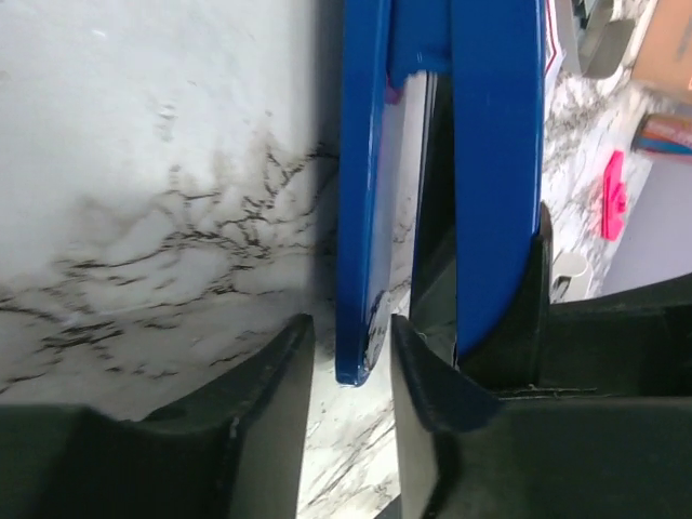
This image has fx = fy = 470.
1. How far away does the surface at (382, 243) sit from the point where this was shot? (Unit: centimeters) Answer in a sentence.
The surface at (382, 243) is at a depth of 13.9 centimeters.
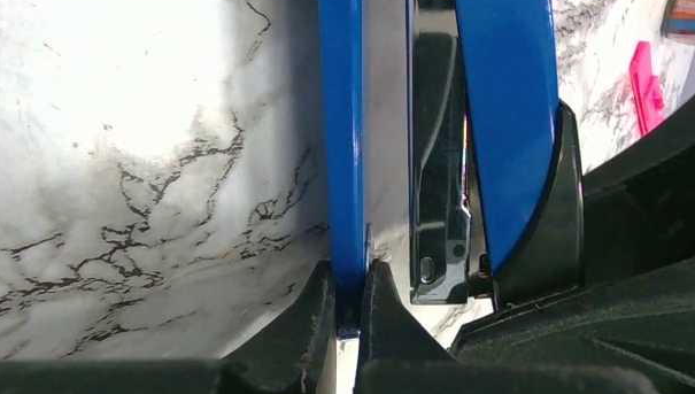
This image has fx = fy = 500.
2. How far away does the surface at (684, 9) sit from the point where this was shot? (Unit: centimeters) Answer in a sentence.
The surface at (684, 9) is at a depth of 41.8 centimeters.
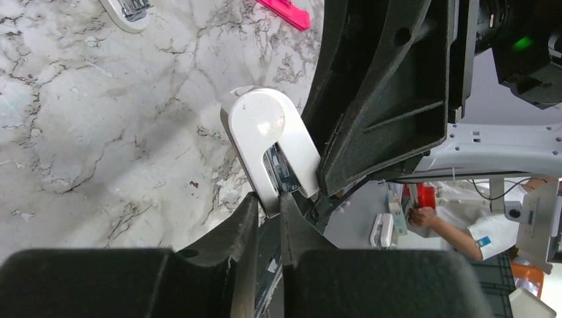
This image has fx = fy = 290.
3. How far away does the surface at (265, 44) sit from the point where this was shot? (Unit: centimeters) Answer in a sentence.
The surface at (265, 44) is at a depth of 35.8 centimeters.
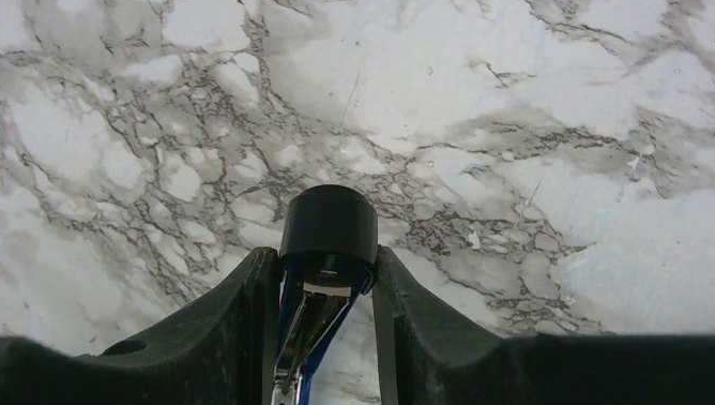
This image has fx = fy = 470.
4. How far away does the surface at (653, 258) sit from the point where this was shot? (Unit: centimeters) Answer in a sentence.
The surface at (653, 258) is at a depth of 23.1 centimeters.
